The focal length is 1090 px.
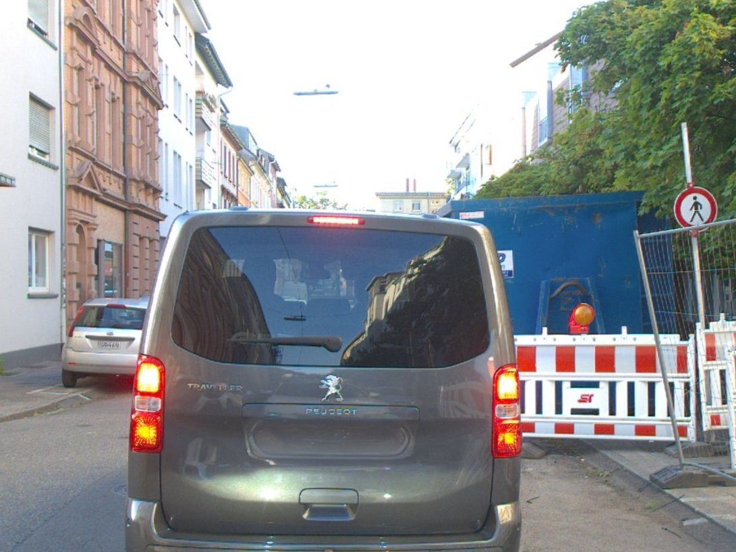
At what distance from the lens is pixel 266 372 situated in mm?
4726

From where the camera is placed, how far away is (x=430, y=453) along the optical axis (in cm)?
482

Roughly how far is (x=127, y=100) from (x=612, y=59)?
24.4 meters

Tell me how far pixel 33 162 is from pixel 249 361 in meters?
20.9

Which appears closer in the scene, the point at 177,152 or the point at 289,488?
the point at 289,488

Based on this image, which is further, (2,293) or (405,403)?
(2,293)

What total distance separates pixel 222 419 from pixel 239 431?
0.10 m

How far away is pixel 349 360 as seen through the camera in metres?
4.77

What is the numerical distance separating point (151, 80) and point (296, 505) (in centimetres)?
3293

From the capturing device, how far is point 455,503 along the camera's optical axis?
15.7 feet

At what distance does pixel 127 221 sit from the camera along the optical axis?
33960 millimetres

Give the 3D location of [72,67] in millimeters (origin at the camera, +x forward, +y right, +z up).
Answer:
(27201, -7253, 4869)

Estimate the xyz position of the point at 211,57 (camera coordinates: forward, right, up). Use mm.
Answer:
(53034, -7540, 10036)

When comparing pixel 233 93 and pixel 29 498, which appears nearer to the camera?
pixel 29 498

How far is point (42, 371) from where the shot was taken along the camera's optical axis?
22.2 meters

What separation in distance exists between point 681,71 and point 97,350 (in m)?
11.0

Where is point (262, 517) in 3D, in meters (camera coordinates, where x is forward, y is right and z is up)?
(4.62, -0.45, -0.97)

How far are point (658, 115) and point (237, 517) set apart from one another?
7.53 meters

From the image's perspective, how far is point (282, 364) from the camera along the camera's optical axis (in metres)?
4.77

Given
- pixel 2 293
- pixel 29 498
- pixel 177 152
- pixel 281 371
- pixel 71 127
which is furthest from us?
pixel 177 152

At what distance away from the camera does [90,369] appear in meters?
17.9

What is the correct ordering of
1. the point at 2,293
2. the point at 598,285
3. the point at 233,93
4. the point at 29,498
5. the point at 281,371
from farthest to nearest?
1. the point at 233,93
2. the point at 2,293
3. the point at 598,285
4. the point at 29,498
5. the point at 281,371

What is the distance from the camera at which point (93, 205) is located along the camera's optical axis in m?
29.1
